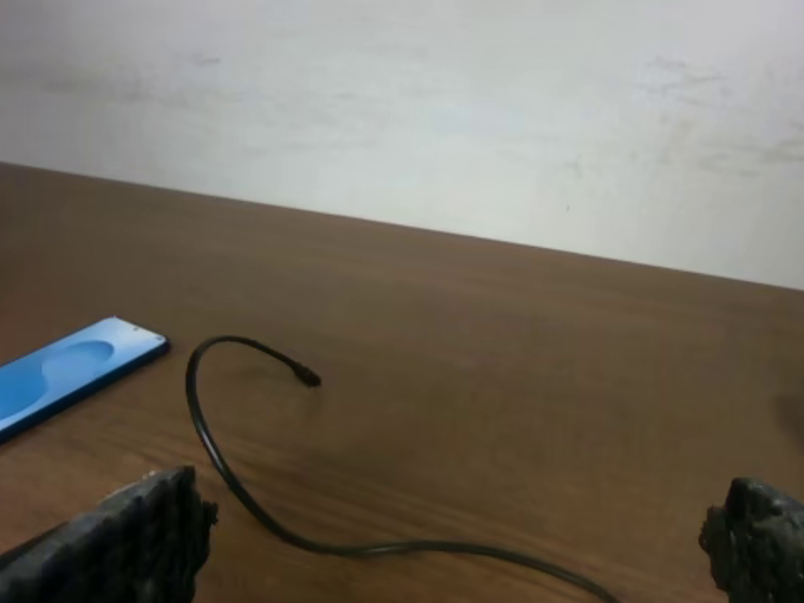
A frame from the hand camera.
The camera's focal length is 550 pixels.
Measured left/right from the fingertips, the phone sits 30.5 cm to the left.
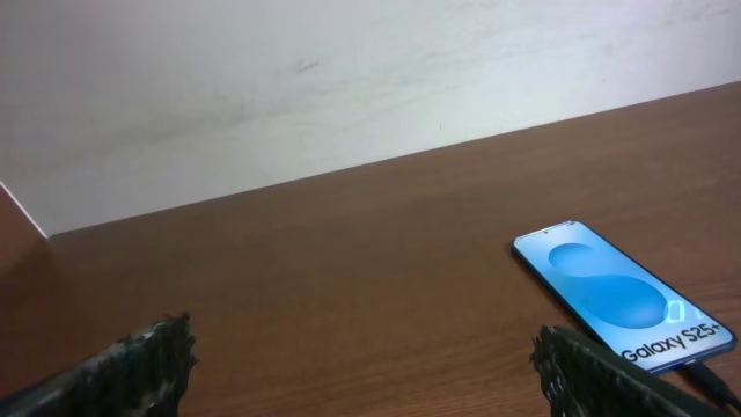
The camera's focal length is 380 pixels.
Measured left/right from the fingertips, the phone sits 19.4 cm to the right.
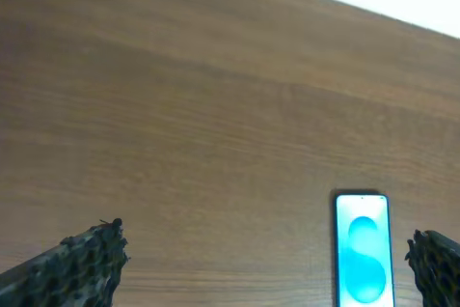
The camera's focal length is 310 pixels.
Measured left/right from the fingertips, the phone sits 11.3 cm to the right.
